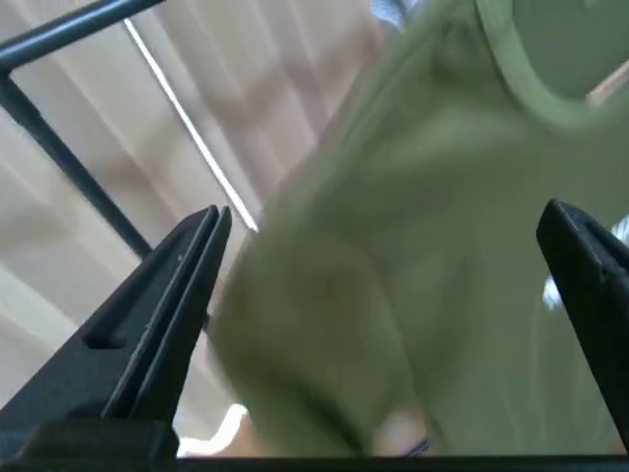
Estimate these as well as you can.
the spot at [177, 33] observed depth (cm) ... 66.1
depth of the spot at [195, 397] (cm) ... 113.7
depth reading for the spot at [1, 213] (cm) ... 71.2
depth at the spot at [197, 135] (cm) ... 75.1
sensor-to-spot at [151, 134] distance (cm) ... 72.5
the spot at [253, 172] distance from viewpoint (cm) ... 84.4
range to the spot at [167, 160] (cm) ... 75.9
